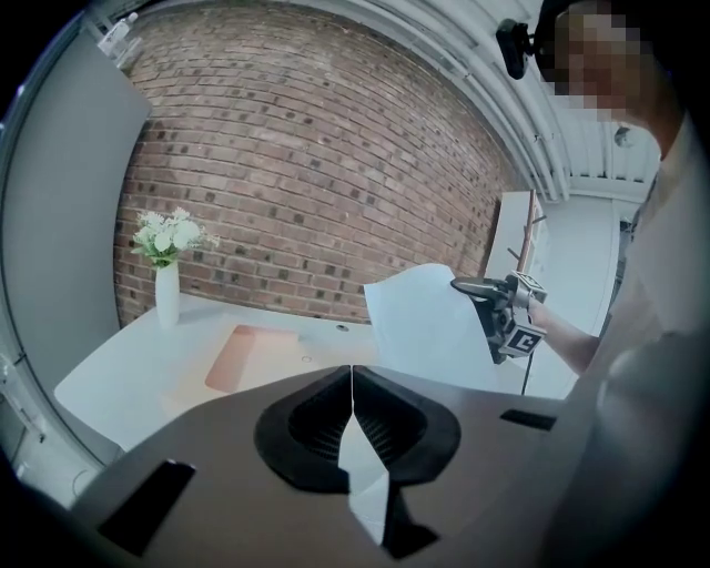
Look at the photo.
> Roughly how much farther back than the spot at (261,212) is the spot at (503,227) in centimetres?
40.9 centimeters
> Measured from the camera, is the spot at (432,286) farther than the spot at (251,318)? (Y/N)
N
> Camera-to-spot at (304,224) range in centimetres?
65.5 centimeters
